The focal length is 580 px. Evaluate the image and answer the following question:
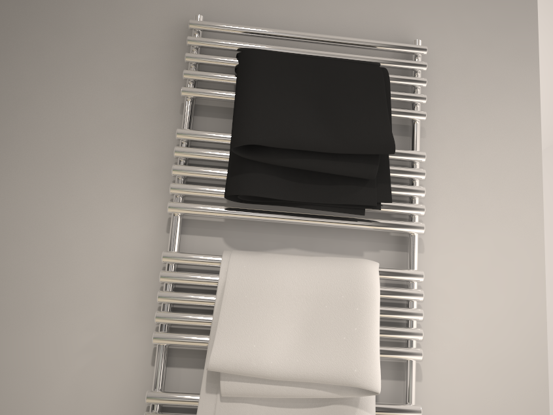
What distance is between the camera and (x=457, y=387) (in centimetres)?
106

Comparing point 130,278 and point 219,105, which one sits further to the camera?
point 219,105

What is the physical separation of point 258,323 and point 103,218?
13.8 inches

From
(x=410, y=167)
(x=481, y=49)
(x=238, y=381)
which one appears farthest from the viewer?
(x=481, y=49)

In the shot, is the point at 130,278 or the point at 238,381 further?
the point at 130,278

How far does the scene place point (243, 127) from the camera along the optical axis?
97 centimetres

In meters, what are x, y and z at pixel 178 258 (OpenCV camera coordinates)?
(-0.17, 0.09, 1.02)

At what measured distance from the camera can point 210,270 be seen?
107cm

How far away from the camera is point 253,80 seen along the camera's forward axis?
1008mm

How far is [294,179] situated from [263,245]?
0.48 ft

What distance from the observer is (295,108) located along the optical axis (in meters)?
1.01

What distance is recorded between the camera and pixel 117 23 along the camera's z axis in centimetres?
115

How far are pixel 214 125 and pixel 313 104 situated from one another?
0.70ft

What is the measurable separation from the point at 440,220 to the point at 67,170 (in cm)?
71

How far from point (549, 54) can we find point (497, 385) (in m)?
1.86

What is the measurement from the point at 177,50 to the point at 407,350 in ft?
2.35

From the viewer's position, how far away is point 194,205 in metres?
1.04

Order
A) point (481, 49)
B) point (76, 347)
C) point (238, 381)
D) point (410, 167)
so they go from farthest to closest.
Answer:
point (481, 49)
point (410, 167)
point (76, 347)
point (238, 381)

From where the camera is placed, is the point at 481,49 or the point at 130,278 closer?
the point at 130,278

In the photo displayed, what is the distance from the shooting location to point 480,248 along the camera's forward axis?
3.66 feet

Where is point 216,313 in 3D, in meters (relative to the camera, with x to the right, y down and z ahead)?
(-0.10, 0.18, 0.97)

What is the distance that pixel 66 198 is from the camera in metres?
1.07

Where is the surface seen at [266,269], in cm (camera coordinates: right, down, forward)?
(-2, 11, 100)
